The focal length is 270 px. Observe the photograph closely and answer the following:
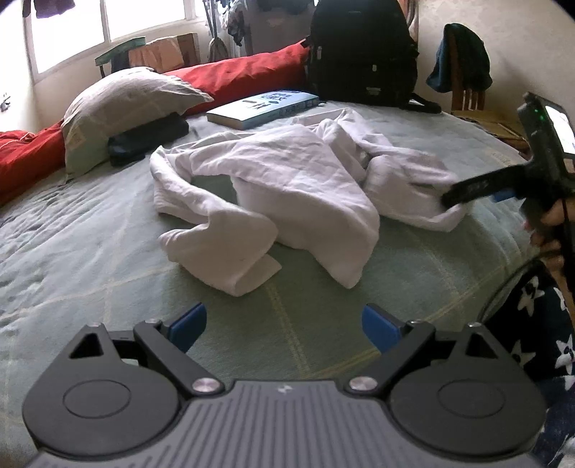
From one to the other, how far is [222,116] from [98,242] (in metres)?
0.45

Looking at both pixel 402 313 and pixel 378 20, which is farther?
pixel 378 20

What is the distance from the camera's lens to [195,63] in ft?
5.09

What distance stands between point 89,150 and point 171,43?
140.6cm

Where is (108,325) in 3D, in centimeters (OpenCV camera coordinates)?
(-16.3, 7.7, 20.0)

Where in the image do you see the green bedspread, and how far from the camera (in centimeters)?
[108, 252], 27.9 centimeters

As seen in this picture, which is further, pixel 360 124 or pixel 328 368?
pixel 360 124

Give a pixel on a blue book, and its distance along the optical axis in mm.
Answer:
(264, 108), 607 mm

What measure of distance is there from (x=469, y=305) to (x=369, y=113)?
22.44 inches

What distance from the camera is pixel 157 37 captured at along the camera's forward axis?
163.5 centimetres

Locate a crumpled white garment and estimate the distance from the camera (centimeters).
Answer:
(288, 187), 22.0 centimeters

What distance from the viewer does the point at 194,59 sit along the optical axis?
5.016 ft

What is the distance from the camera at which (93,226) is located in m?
0.33

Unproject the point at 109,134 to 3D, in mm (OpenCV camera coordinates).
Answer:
(-445, -273, 534)

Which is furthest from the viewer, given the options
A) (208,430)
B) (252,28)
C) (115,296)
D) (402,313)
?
(252,28)

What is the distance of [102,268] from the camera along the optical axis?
0.26 metres

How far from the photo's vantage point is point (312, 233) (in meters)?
0.24

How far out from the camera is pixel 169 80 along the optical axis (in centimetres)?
63.3

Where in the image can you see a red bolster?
(234, 77)

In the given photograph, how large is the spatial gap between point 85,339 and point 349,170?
0.30m

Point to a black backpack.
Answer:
[359, 54]

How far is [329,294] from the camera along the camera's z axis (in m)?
0.22

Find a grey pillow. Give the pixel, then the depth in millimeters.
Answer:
(126, 104), 555 millimeters
